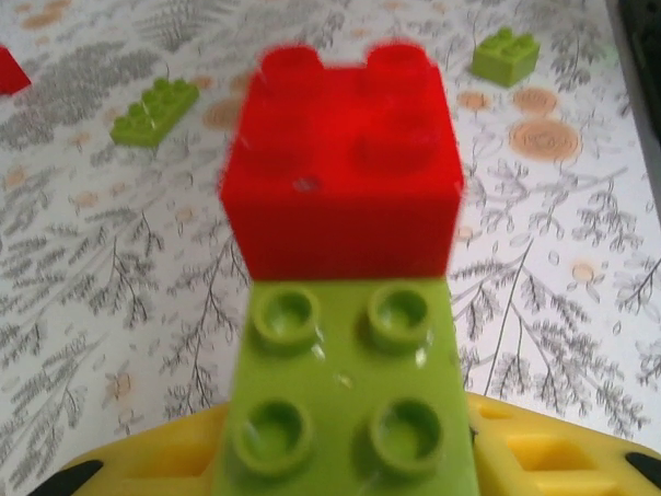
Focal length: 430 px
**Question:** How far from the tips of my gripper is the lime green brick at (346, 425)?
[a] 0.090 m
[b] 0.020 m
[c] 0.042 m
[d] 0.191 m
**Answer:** [c]

